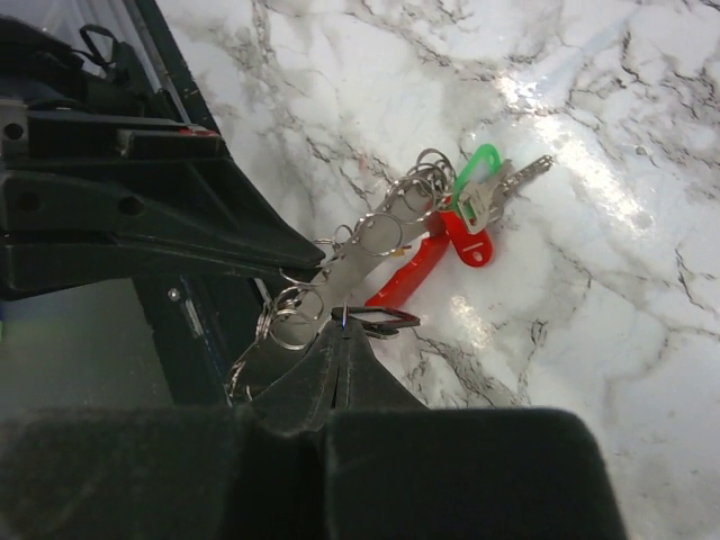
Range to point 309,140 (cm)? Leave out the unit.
32.5

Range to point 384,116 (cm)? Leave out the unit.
29.2

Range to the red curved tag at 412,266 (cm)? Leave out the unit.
24.5

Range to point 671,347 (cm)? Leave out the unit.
20.1

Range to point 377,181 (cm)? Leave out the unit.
29.1

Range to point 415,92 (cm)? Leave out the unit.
28.2

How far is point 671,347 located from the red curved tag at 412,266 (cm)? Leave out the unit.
12.8

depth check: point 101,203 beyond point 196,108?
No

